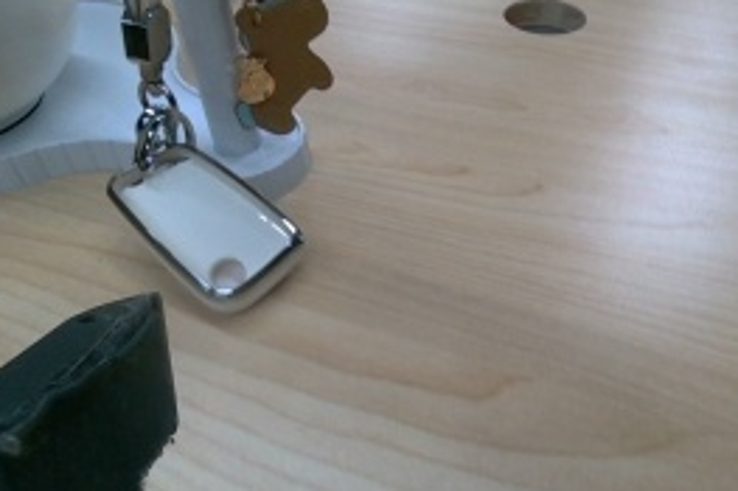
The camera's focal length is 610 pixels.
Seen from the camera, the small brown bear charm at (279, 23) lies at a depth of 9 inches.
